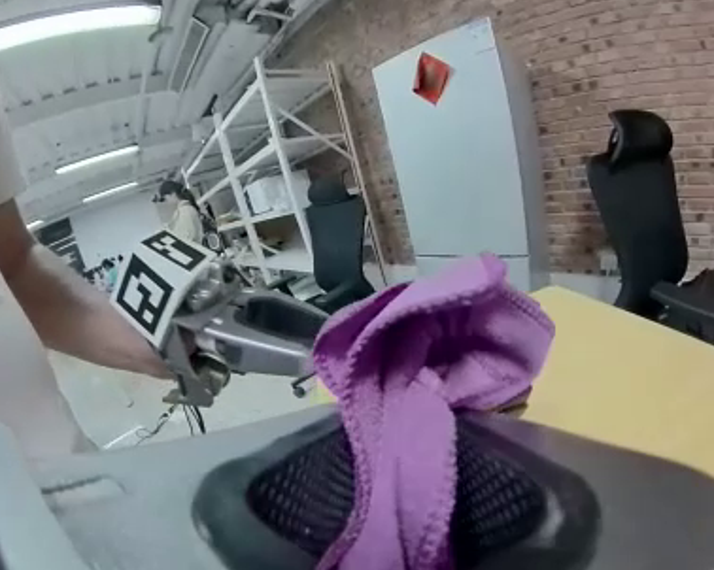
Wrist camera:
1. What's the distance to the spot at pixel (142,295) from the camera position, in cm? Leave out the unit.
20.8
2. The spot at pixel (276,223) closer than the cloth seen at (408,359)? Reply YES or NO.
NO
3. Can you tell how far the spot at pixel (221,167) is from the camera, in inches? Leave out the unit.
153.9
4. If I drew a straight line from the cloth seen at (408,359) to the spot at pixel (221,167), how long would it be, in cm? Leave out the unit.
465.9
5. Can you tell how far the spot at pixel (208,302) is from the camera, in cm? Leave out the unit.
23.2
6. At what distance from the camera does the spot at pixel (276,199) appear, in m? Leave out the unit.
2.113
